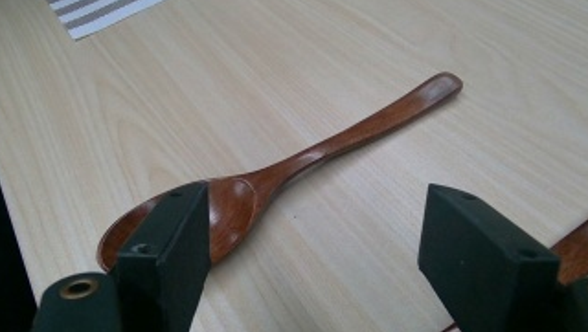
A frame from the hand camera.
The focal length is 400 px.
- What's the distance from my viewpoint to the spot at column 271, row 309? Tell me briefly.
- Roughly 15.1 centimetres from the viewpoint.
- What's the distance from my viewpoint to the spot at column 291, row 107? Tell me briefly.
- Roughly 21.2 centimetres from the viewpoint.
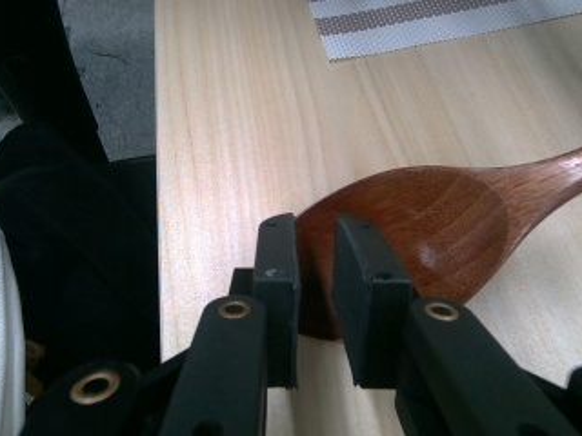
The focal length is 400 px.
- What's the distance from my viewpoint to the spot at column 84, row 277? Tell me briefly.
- Roughly 19.7 centimetres from the viewpoint.
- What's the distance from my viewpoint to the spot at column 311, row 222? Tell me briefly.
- Roughly 9.9 centimetres from the viewpoint.
